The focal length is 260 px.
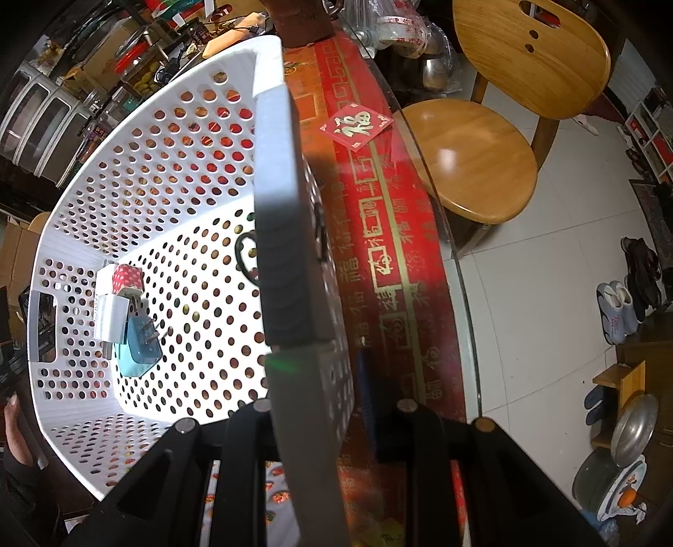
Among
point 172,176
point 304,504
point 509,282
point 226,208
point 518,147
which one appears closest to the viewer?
point 304,504

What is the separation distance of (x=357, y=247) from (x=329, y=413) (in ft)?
0.488

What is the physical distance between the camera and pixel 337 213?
0.191 metres

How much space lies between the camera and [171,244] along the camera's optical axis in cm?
21.3

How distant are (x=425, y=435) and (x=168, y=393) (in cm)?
21.8

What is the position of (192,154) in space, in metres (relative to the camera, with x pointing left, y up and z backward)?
(0.099, 0.095, -0.144)

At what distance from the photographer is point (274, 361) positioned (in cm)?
4.6

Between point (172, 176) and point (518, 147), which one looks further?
point (518, 147)

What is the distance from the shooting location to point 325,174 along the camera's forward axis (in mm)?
201

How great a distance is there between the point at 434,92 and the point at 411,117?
0.154m

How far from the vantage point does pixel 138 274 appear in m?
0.212

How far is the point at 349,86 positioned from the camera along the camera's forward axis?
21.9 centimetres

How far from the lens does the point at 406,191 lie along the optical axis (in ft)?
0.598

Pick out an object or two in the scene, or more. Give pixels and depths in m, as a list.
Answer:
- basket (278, 177): 0.051 m

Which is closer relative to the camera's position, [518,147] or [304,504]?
[304,504]

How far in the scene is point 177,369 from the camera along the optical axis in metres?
0.186

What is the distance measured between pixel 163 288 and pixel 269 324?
8.52 inches

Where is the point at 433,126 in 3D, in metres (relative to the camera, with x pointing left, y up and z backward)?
(-0.284, 0.460, -0.588)
